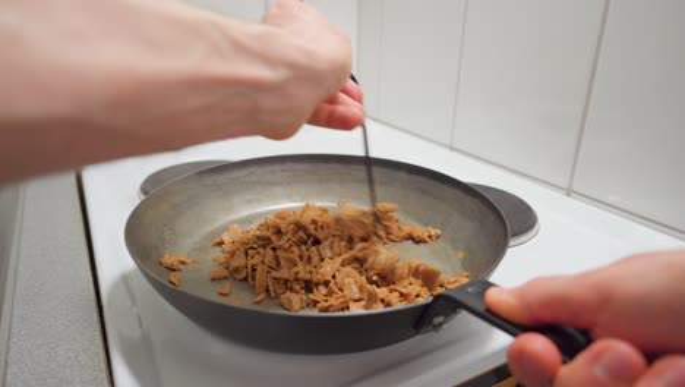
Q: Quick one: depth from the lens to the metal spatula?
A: Maybe 0.526 m.
